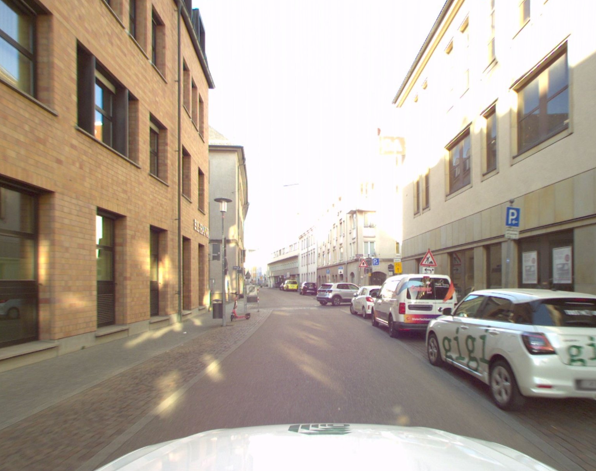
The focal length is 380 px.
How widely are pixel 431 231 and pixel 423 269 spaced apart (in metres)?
2.15

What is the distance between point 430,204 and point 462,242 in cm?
359

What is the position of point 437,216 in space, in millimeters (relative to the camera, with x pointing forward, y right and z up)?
(16753, 6203, 839)

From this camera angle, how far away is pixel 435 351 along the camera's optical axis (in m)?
6.61

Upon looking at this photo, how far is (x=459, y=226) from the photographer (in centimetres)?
1433

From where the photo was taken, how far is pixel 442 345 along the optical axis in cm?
643

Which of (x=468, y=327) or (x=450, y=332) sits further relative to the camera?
(x=450, y=332)

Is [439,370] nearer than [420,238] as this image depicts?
Yes

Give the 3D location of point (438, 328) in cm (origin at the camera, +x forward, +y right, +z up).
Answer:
(654, 254, -164)

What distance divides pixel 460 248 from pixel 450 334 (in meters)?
9.03

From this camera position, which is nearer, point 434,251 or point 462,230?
point 462,230

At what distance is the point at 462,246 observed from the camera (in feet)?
45.8

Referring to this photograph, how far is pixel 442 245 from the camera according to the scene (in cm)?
1601

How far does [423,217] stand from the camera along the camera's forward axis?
18.6 metres

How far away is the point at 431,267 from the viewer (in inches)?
636

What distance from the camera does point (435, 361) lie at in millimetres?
6541

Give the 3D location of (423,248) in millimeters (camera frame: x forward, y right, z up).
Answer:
(18447, 6222, -631)

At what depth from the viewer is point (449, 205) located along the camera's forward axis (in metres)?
15.4

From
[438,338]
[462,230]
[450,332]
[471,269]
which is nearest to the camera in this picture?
[450,332]

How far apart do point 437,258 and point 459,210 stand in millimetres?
2835

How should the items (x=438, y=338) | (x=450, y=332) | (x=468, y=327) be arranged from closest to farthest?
1. (x=468, y=327)
2. (x=450, y=332)
3. (x=438, y=338)

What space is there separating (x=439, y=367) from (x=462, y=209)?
9.12 m

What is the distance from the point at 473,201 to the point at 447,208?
241 centimetres
